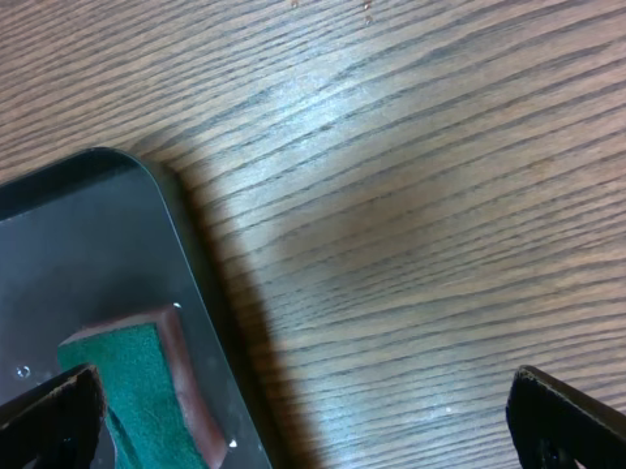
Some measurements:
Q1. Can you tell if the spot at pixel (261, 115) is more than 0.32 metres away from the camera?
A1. No

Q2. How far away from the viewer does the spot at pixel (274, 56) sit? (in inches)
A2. Roughly 7.7 inches

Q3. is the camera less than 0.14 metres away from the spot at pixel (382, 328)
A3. No

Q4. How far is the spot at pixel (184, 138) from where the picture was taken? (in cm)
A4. Roughly 20.7 centimetres

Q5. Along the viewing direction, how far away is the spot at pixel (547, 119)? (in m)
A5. Roughly 0.193 metres

